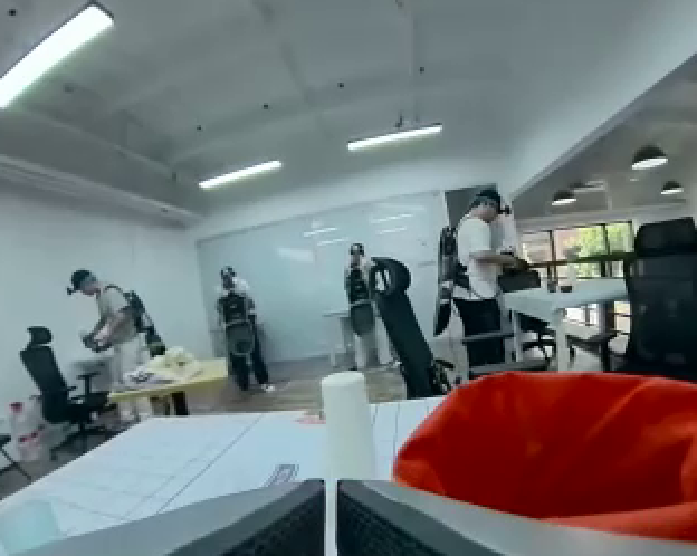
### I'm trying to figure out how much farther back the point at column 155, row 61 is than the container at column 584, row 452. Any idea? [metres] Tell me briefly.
2.9 metres, approximately.

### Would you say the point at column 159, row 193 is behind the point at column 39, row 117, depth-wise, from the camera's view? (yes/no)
yes

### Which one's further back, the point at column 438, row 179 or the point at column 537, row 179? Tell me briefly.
Looks like the point at column 438, row 179.

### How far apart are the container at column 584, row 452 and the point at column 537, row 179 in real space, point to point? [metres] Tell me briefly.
5.0 metres

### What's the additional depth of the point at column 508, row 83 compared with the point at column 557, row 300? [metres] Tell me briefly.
2.2 metres.

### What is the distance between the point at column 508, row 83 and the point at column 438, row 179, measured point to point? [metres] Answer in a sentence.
My estimate is 1.8 metres.

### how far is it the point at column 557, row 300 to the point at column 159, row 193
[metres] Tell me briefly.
5.4 metres

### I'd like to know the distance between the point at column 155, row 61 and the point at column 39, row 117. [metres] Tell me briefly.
Around 1.4 metres, point to point.

